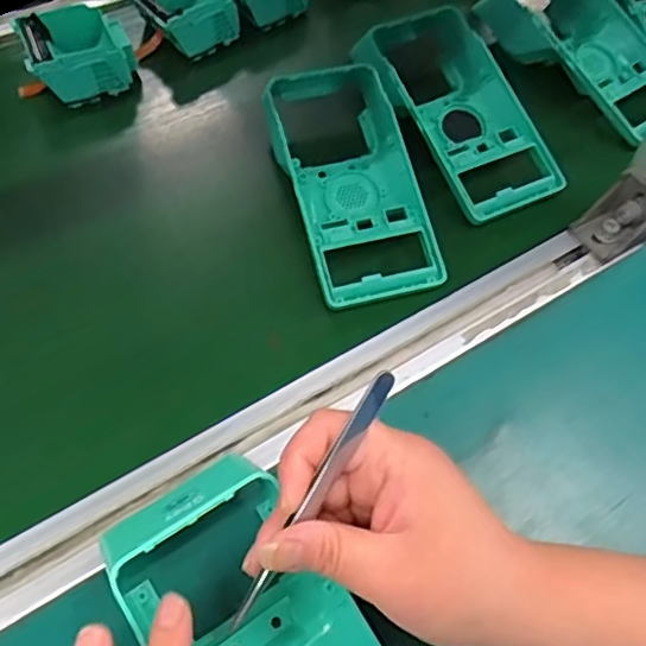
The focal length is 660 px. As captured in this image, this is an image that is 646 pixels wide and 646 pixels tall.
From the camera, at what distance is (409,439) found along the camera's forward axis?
27.3cm

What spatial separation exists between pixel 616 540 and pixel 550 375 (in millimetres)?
98

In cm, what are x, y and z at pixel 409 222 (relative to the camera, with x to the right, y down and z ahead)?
(5.6, -6.6, 43.5)

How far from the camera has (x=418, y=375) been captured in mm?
391

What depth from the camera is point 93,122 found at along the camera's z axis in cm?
52.7

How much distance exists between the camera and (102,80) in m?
0.51

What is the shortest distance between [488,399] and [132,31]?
0.44 m

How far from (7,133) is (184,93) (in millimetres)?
141

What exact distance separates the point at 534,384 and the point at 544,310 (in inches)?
2.27

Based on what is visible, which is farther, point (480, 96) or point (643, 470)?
point (480, 96)

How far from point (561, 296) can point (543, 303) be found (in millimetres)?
16

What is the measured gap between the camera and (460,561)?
0.25 m

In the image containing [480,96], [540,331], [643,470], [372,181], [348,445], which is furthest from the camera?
[480,96]

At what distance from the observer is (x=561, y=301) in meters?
0.43

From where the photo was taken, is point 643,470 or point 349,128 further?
point 349,128

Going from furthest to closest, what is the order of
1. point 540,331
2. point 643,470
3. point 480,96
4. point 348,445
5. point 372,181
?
point 480,96
point 372,181
point 540,331
point 643,470
point 348,445

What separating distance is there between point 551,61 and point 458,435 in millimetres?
353

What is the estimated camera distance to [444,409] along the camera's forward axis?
382mm

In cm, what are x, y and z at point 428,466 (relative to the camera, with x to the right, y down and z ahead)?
(4.2, 5.8, 26.8)

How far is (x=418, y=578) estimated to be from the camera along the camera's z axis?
0.25 m

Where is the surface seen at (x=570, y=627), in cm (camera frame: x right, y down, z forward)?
(9.7, 11.9, 26.0)

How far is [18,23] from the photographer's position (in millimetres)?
514
